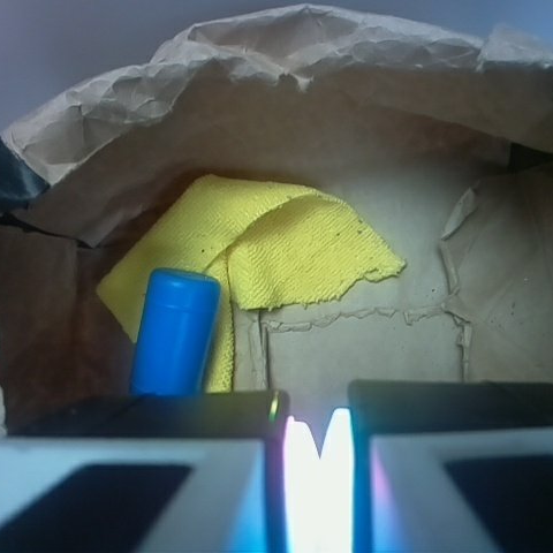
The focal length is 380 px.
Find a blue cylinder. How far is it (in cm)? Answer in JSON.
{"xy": [175, 327], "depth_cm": 17.7}
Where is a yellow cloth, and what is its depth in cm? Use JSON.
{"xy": [264, 249], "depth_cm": 20.2}
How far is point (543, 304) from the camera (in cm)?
19.3
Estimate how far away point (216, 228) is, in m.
0.189
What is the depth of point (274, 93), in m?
0.157
